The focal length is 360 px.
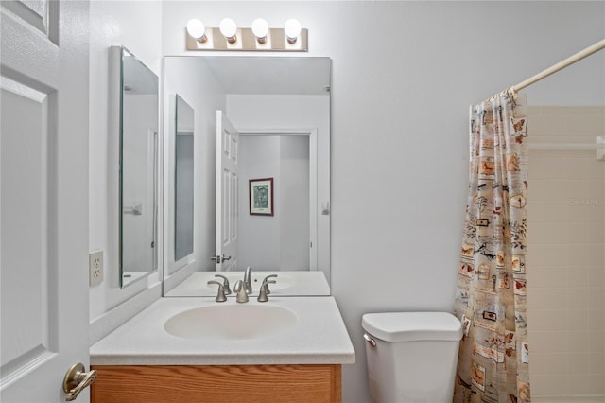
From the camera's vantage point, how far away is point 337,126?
1.72 meters

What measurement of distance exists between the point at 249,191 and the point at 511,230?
44.5 inches

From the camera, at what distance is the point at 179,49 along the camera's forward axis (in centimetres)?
172

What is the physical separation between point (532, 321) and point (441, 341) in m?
0.67

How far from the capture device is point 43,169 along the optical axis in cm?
69

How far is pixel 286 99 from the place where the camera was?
1704 mm

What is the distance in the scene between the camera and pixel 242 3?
5.62ft

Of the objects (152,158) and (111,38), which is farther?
(152,158)

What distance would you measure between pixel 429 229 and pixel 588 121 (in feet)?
3.23

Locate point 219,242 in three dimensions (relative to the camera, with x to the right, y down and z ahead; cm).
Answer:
(-39, 19, 171)

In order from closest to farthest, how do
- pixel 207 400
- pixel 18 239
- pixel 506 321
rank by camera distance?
pixel 18 239, pixel 207 400, pixel 506 321

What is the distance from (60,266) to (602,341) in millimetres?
2331

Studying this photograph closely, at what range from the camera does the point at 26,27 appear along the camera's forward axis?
644mm

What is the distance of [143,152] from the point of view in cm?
147

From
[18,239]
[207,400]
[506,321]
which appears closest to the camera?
[18,239]

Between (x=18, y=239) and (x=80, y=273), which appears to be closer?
(x=18, y=239)

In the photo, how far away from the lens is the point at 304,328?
1.30 meters

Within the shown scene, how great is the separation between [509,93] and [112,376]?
5.79ft

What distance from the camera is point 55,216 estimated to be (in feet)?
2.35

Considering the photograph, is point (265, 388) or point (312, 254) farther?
point (312, 254)

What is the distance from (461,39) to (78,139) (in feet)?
5.56

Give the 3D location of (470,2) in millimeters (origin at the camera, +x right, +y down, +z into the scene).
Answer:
(808, -958, 1740)

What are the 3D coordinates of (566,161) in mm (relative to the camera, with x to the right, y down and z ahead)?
(1328, -202, 1816)
